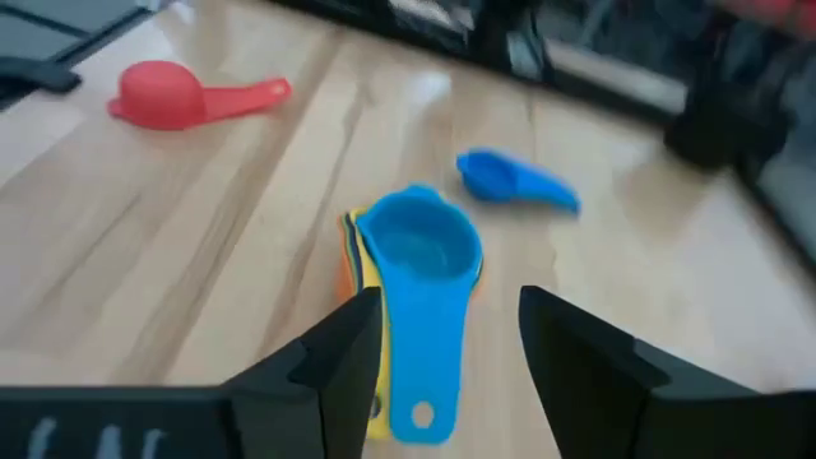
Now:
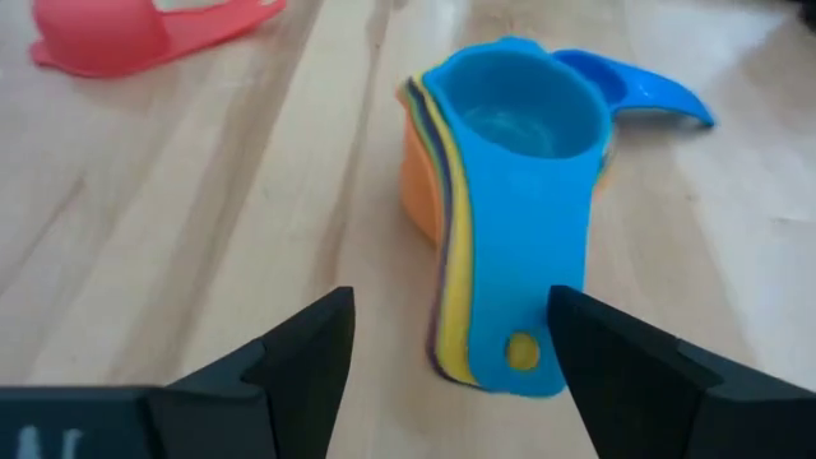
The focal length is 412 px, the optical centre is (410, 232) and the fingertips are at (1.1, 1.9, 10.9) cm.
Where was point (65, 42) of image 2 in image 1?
[135, 102]
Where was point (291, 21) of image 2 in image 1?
[292, 105]
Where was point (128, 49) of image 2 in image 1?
[178, 112]
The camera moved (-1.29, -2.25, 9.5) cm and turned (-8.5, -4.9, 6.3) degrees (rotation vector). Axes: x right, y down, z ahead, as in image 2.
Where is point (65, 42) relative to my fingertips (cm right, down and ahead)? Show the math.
Same point in image 1: (135, 102)
Lens distortion: small
With the camera's turn undone = (135, 102) rotated by (8.5, 4.9, -6.3) degrees = (155, 70)
Disparity in x = 155 - 65 = 90 px
Pixels from centre = 155 - 410 = -255 px
Depth = (focal length * move right - pixels from centre * move ahead) / disparity = (412 * (-1.29) - (-255) * 9.5) / 90 = (-531.48 - (-2422.5)) / 90 = 1891.02 / 90 = 21.0 cm
Right of the camera: about -17.8 cm
Down from the camera: about -9.8 cm
Offset = (right, down, depth) - fingertips = (-17.8, -9.8, 21.0) - (1.1, 1.9, 10.9) = (-18.9, -11.7, 10.1) cm
If I closed now, would that point be between the fingertips? no
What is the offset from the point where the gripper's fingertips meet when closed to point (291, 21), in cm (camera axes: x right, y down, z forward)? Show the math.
Same point in image 1: (292, 105)
Lens distortion: small
With the camera's turn undone = (292, 105) rotated by (8.5, 4.9, -6.3) degrees = (307, 51)
Disparity in y = 51 - 21 = 30 px
Pixels from centre = 51 - 232 = -181 px
Depth = (focal length * move down - pixels from centre * move ahead) / disparity = (412 * (-2.25) - (-181) * 9.5) / 30 = (-927 - (-1719.5)) / 30 = 792.5 / 30 = 26.4 cm
Right of the camera: about -7.7 cm
Down from the camera: about -13.7 cm
Offset = (right, down, depth) - fingertips = (-7.7, -13.7, 26.4) - (1.1, 1.9, 10.9) = (-8.8, -15.6, 15.5) cm
If I closed now, would that point be between the fingertips? no
